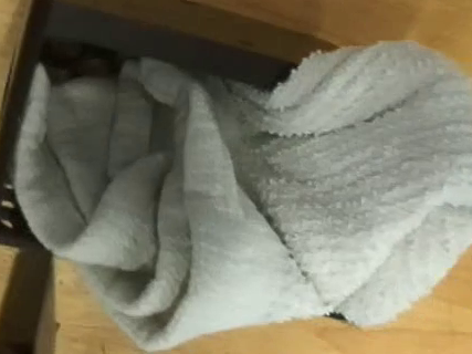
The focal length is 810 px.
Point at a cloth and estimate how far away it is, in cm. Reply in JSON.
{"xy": [363, 185], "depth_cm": 23.6}
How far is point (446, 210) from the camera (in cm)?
23.8
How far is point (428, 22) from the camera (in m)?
0.379
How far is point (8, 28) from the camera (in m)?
0.361
